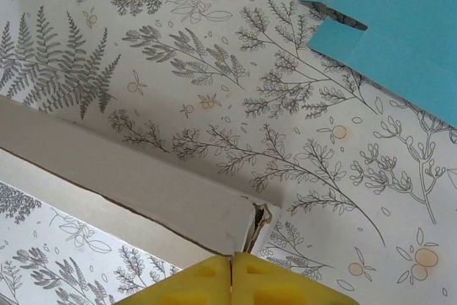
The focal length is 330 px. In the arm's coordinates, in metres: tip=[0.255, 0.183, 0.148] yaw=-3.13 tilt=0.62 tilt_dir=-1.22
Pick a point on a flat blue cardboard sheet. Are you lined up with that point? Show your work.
Flat blue cardboard sheet: at (417, 20)
Going straight down, the gripper lands at: (274, 226)
Error right in the image ≈ 0.094 m
Error up in the image ≈ 0.125 m
Image right, in the arm's axes = (cos(yaw), sin(yaw)) = (cos(-3.13), sin(-3.13)) = (-1.000, -0.012)
Image up, in the arm's axes = (-sin(yaw), cos(yaw)) = (0.012, -1.000)
Move = error right × image right + error up × image up = 0.094 × (-1.000, -0.012) + 0.125 × (0.012, -1.000) = (-0.092, -0.126) m
Goal = tip + move = (0.255, 0.183) + (-0.092, -0.126) = (0.163, 0.057) m
Distance to move = √((-0.092)² + (-0.126)²) = 0.156 m
Lined up (within 0.02 m)? 0.156 ≥ 0.02, so no
